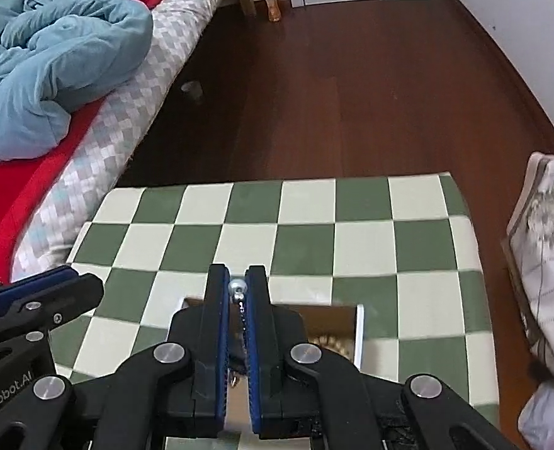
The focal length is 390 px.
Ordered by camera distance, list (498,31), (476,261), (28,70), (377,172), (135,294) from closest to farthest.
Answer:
(476,261)
(135,294)
(28,70)
(377,172)
(498,31)

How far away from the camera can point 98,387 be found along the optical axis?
0.225ft

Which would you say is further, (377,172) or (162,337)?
(377,172)

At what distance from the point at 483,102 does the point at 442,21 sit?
2.497 ft

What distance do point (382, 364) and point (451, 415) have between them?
347 mm

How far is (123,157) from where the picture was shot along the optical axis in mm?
742

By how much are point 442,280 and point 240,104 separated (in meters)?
1.28

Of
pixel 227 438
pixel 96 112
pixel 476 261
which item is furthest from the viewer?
pixel 96 112

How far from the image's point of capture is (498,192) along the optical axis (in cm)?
102.7

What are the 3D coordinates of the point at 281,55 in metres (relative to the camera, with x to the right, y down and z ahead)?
(0.031, -0.806, 1.737)

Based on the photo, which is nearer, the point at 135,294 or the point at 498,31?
the point at 135,294

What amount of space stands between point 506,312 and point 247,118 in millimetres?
1127

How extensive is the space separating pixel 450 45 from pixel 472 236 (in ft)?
5.02

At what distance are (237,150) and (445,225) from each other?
97.7cm

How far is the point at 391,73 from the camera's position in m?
1.49

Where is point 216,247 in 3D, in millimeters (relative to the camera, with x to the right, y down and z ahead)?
(-79, 30, 512)

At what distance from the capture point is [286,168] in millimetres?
1246

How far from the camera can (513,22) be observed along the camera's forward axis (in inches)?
45.49

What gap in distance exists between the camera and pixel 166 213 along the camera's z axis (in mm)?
566

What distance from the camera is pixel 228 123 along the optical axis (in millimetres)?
1452

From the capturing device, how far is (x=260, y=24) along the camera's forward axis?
2030 millimetres

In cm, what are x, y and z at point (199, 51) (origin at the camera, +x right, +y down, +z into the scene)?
(-41.0, -94.0, 192.9)
